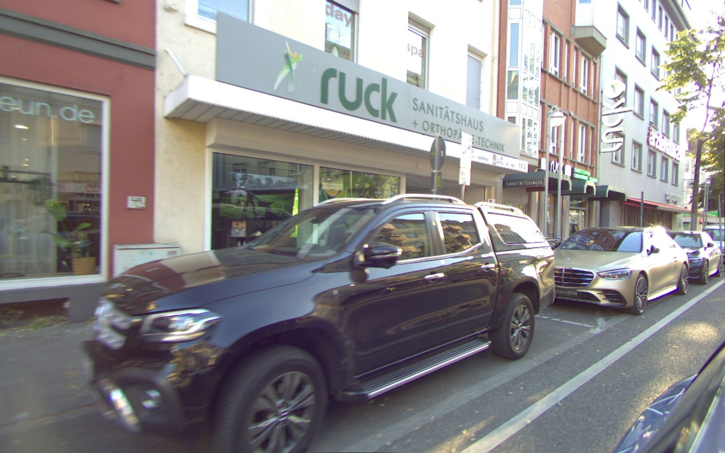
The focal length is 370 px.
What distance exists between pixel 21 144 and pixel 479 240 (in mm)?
6442

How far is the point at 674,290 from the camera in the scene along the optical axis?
8.58m

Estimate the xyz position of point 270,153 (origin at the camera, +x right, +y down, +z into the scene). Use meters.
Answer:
(-1.54, -1.18, 6.65)

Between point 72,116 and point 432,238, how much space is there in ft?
21.0

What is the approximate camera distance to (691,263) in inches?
345

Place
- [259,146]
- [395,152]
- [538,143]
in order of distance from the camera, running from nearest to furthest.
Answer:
[259,146]
[395,152]
[538,143]

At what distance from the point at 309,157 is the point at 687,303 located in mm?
7780

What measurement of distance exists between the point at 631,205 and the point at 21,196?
25661 millimetres

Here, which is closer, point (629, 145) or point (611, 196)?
point (611, 196)

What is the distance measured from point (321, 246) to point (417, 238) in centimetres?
103

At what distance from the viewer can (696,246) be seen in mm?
10439

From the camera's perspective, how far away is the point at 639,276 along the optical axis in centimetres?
630

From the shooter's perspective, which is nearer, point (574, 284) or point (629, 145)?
point (574, 284)

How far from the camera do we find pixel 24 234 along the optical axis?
5439mm

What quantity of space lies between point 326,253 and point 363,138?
15.0 ft

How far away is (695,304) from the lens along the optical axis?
7202 mm

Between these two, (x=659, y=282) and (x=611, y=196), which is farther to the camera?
(x=611, y=196)

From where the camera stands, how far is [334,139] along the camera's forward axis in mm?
7132

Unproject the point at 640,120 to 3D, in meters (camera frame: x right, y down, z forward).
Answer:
(16.07, -5.55, 21.32)

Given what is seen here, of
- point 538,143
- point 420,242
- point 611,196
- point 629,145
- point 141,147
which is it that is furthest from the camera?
point 629,145

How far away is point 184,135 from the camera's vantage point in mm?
5876

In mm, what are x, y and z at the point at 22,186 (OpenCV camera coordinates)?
(-4804, -489, 5372)

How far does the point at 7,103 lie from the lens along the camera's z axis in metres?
4.63
